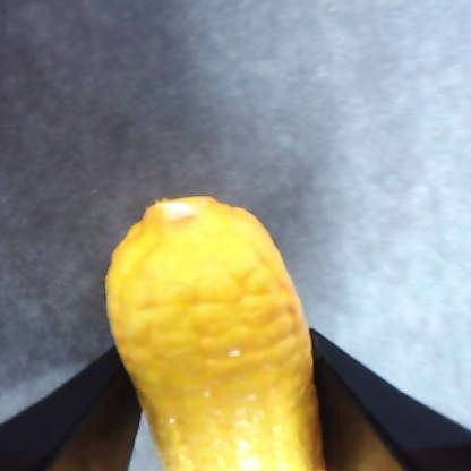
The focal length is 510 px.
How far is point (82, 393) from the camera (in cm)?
10.3
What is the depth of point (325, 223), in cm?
15.0
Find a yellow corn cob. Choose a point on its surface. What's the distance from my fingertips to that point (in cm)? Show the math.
Where the fingertips would meet: pixel (225, 346), depth: about 13.3 cm
Yellow corn cob: pixel (206, 309), depth: about 10.0 cm
Ahead = object depth - fingertip depth = 10.0 - 13.3 = -3.3 cm
Right of the fingertips: about -0.4 cm
Down from the fingertips: about -1.4 cm
Straight-line distance = sqrt(ahead^2 + right^2 + down^2) = sqrt((-3.3)^2 + (-0.4)^2 + (-1.4)^2) = 3.6 cm
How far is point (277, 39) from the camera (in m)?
0.138
